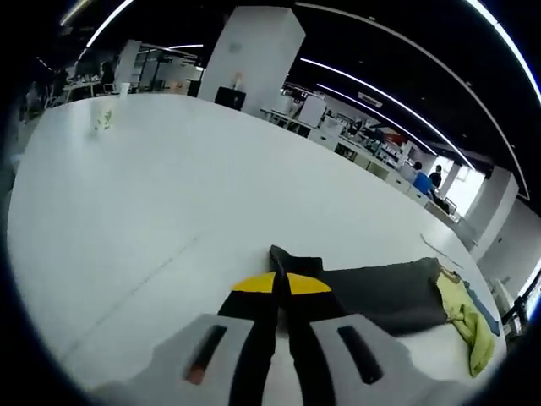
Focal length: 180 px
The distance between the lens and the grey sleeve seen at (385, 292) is 0.18 meters.
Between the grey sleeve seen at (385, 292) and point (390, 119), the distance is 6.54 meters.
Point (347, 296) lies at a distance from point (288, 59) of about 3.27 meters.
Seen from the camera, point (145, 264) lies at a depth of 0.11 meters.
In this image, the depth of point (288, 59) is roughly 2.33 meters.
